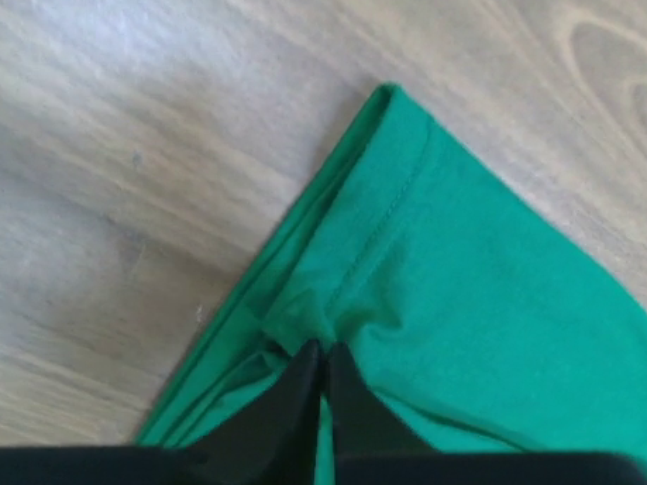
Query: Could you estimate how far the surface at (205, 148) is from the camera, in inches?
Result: 6
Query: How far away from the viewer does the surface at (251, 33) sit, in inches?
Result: 6
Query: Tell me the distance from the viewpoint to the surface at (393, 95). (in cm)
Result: 16
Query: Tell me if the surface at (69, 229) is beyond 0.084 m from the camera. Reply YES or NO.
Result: YES
